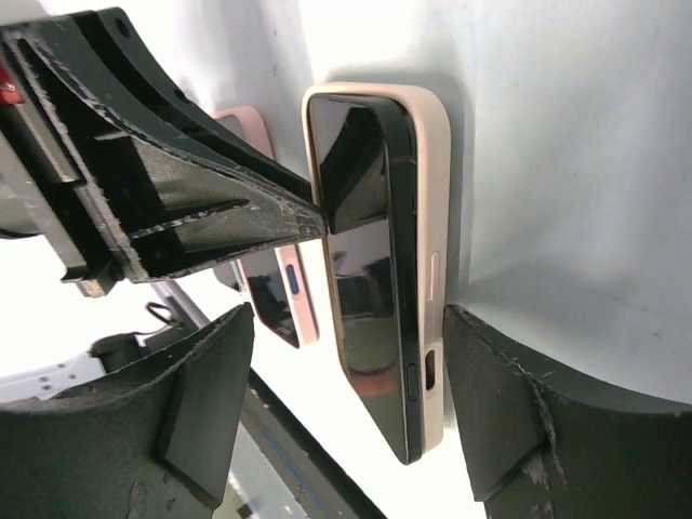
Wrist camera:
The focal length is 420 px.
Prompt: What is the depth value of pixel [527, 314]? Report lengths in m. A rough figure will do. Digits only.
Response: 0.13

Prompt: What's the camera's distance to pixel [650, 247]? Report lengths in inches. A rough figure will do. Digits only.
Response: 4

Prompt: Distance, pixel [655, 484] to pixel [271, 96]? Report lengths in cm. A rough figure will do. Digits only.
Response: 21

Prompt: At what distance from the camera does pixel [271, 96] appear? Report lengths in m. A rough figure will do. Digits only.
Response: 0.21

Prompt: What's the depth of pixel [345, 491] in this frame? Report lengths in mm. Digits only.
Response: 345

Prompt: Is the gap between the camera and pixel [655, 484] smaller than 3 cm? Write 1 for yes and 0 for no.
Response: 0

